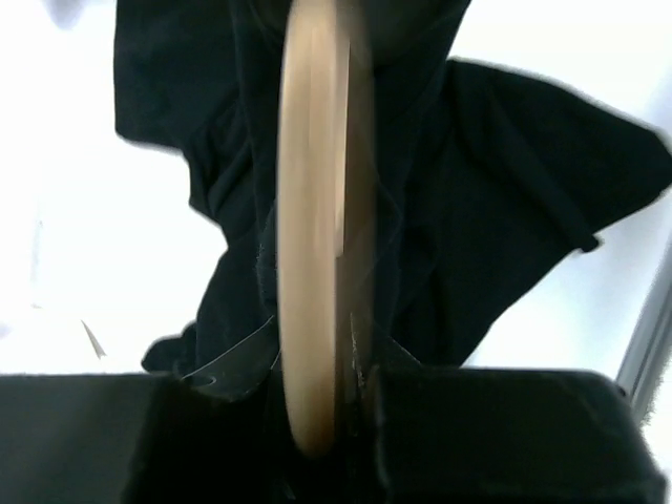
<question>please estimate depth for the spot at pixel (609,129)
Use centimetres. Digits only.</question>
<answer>24.8</answer>
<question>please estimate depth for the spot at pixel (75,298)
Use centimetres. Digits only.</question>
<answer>34.5</answer>
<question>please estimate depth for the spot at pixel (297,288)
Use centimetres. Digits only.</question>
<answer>6.7</answer>
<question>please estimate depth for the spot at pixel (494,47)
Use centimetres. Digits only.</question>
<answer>25.9</answer>
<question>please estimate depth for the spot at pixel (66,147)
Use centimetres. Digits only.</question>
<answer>32.4</answer>
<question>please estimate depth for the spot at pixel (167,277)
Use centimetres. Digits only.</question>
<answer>32.7</answer>
